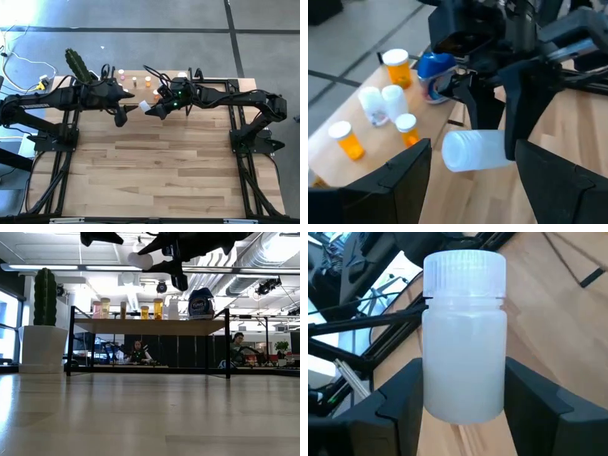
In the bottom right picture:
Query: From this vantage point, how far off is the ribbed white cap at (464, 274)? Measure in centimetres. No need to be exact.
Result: 9
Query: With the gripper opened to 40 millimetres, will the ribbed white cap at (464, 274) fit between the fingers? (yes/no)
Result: yes
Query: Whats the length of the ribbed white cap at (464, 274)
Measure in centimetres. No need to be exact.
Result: 3
